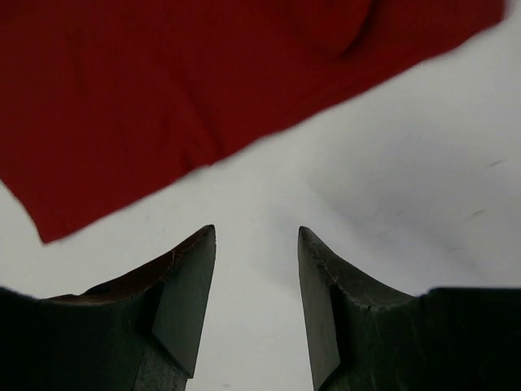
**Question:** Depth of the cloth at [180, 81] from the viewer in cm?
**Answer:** 20.5

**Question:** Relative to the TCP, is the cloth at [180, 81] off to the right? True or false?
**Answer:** false

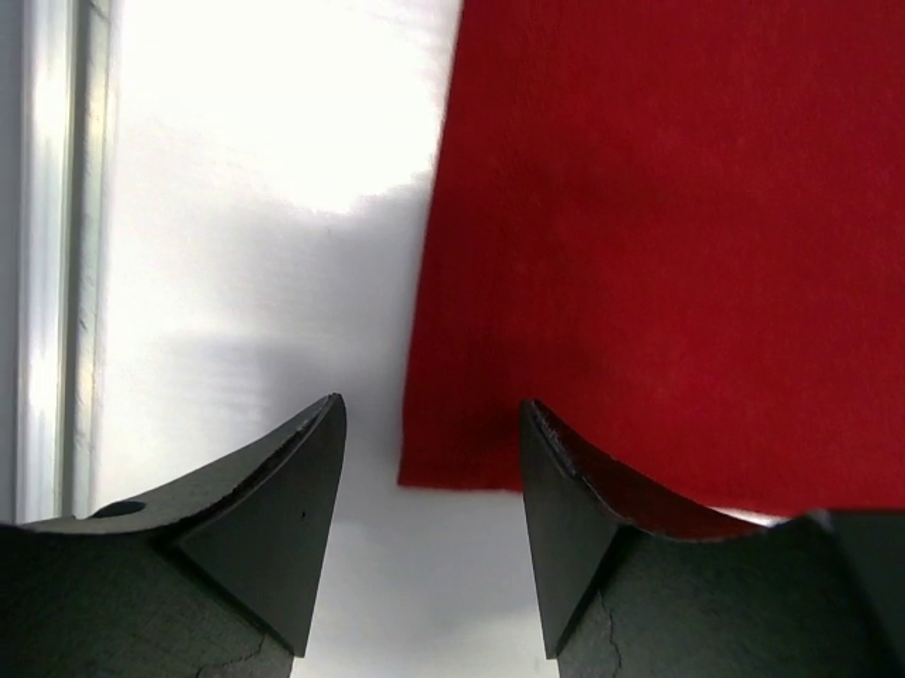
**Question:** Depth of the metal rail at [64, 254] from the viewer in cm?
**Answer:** 15.3

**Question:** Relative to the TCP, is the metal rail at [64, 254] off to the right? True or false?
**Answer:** false

